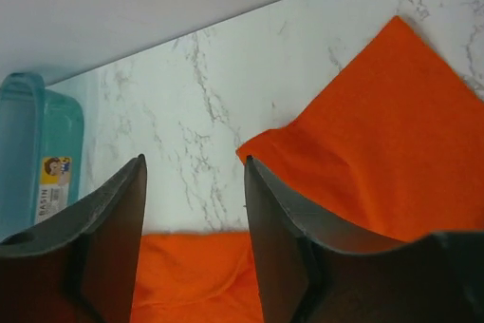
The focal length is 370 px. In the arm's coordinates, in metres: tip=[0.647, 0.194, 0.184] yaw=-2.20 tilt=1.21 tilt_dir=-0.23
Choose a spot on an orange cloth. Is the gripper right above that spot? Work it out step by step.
Orange cloth: pixel (396, 147)
Where the gripper would land: (360, 170)
Error right in the image ≈ 0.024 m
Error up in the image ≈ 0.014 m
Image right, in the arm's axes = (cos(yaw), sin(yaw)) = (cos(-2.20), sin(-2.20)) = (-0.589, -0.808)
Image up, in the arm's axes = (-sin(yaw), cos(yaw)) = (0.808, -0.589)
Move = error right · image right + error up · image up = 0.024 · (-0.589, -0.808) + 0.014 · (0.808, -0.589) = (-0.003, -0.028) m
Target = tip + move = (0.647, 0.194) + (-0.003, -0.028) = (0.644, 0.166) m
Distance to move = √((-0.003)² + (-0.028)²) = 0.028 m
Lined up (within 0.02 m)? 0.028 ≥ 0.02, so no
